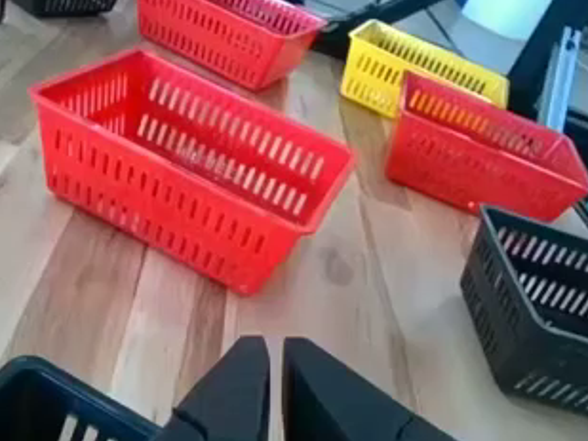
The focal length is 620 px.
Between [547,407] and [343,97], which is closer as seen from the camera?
[547,407]

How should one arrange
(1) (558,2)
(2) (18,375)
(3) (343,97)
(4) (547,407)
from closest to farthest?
1. (2) (18,375)
2. (4) (547,407)
3. (3) (343,97)
4. (1) (558,2)

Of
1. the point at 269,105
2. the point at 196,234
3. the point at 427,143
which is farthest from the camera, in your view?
the point at 269,105

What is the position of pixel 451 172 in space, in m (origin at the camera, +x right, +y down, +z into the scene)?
(0.117, -0.035, 0.480)

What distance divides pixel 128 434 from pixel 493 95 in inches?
22.90

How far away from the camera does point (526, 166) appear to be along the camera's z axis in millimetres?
464

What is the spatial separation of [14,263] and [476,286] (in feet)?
0.832

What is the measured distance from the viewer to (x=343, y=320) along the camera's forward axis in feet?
1.086

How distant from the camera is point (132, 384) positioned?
24.2 centimetres

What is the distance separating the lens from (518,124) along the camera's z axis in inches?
22.13

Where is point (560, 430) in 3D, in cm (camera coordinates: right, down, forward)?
(13.6, 10.8, 32.4)

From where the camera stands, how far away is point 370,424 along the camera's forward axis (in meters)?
0.072

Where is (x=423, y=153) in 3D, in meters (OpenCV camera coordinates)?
(0.095, -0.050, 0.477)

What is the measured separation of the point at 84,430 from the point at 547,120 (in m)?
0.648

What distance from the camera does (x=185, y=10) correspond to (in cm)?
53.0

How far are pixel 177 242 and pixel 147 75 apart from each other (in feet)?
0.429

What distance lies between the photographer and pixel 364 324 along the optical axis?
0.334m

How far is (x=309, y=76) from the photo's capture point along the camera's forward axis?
0.635 metres

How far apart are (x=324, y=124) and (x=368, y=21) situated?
0.161 metres

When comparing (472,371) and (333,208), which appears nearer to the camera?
(472,371)

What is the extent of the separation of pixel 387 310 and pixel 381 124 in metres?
0.279

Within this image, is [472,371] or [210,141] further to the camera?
[210,141]

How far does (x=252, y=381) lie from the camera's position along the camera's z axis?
8.3 cm
